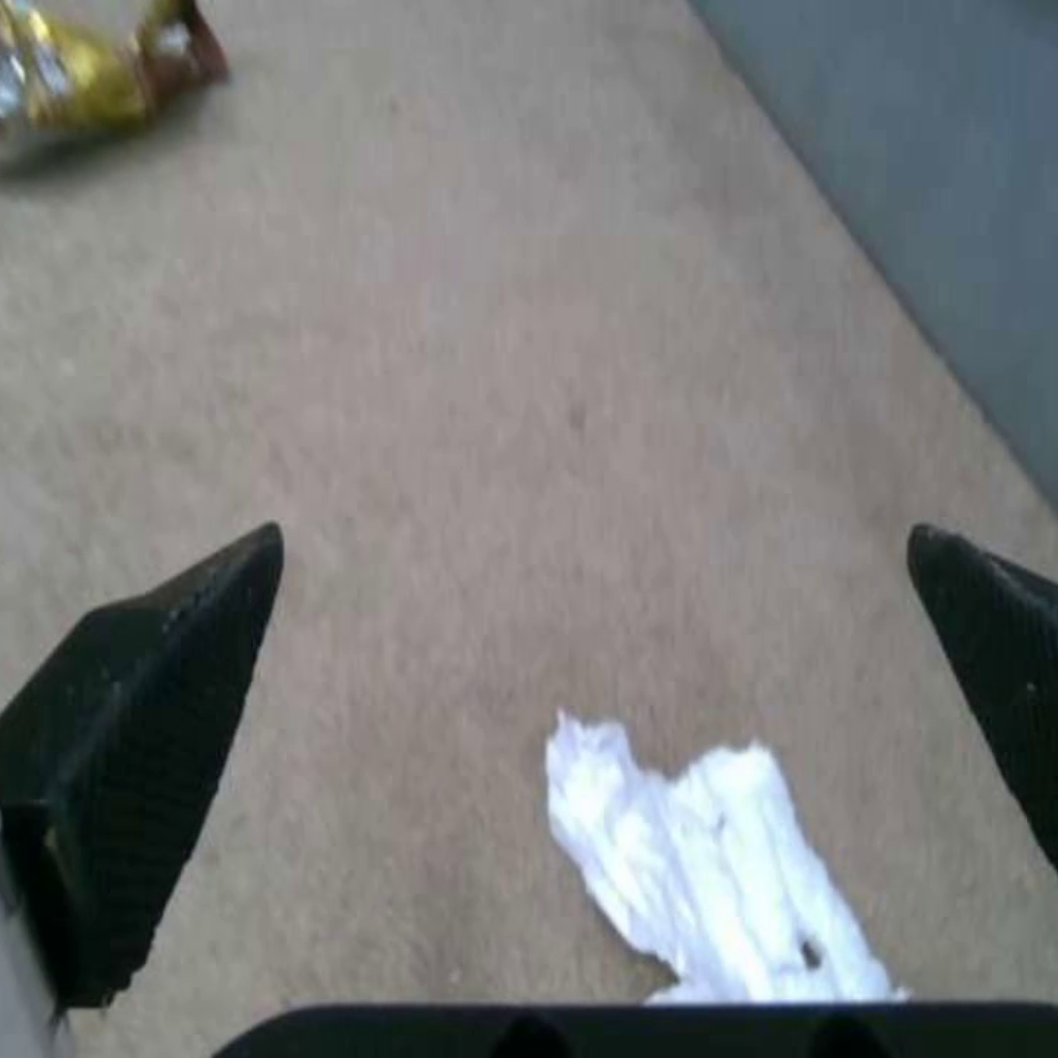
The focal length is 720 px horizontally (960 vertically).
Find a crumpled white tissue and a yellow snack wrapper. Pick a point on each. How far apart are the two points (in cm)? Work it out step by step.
Crumpled white tissue: pixel (710, 867), depth ≈ 24.7 cm
Yellow snack wrapper: pixel (69, 74), depth ≈ 39.2 cm
Difference across the image ≈ 42.2 cm
Depth difference = 39.2 − 24.7 = 14.5 cm
Total distance = √(difference across the image² + depth difference²) = √(42.2² + 14.5²) = 44.6 cm
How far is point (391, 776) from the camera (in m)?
0.26
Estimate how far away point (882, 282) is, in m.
0.41
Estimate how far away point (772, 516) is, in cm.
33.7
